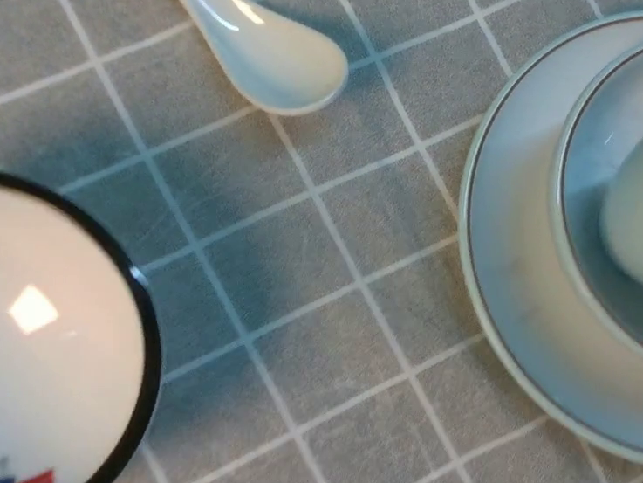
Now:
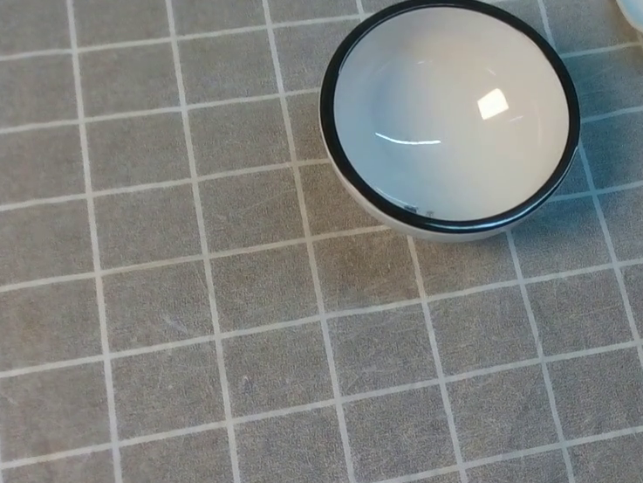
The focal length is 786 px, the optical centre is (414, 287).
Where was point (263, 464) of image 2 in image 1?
out of view
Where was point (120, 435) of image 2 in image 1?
out of view
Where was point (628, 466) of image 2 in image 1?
out of view
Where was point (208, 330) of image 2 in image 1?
out of view
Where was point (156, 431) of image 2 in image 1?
out of view
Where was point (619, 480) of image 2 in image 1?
out of view
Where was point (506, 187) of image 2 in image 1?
[85, 431]
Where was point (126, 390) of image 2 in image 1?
out of view
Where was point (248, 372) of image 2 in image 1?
out of view
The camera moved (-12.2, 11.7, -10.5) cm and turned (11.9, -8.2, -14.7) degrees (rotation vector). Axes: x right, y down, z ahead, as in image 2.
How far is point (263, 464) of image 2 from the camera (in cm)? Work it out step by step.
Same point in image 1: out of view, so can't triangulate
Depth ≈ 34.2 cm
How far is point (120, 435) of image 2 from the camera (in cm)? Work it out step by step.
Same point in image 1: out of view, so can't triangulate
Depth ≈ 34.0 cm
